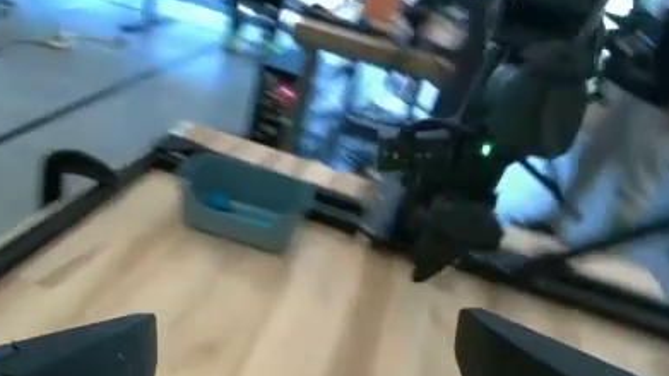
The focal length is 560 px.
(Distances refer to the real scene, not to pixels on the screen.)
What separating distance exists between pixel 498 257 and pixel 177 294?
42.4 cm

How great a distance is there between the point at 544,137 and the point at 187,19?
4.913m

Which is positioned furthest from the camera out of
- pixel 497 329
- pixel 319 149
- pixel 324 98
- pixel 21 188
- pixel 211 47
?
pixel 211 47

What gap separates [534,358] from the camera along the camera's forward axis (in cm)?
8.4

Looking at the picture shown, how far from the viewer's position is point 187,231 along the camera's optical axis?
64.8 cm

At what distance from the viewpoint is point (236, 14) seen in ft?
14.918

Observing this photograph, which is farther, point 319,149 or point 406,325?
point 319,149

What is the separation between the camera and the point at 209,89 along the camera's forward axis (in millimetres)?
3687

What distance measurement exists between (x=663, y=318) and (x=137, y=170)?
0.696 metres

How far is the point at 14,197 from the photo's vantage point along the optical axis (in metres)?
2.038

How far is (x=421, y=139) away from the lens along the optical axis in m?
0.514

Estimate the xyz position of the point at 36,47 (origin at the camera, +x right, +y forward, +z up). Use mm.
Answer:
(-2017, 3601, 967)

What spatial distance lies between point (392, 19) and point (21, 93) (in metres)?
2.054

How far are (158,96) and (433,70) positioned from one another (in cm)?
201.8

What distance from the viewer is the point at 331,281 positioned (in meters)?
0.639

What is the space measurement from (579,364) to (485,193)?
425 mm

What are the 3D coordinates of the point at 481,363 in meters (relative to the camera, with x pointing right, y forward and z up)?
(0.025, 0.098, -0.030)

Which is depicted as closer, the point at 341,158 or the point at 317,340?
the point at 317,340

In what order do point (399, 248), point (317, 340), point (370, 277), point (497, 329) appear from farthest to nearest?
point (399, 248), point (370, 277), point (317, 340), point (497, 329)

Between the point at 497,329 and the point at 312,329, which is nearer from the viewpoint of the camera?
the point at 497,329

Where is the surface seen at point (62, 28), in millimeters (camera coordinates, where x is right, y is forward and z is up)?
(-2027, 3997, 1200)

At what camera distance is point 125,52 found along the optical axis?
12.922 ft

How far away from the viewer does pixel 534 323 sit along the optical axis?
67.4cm
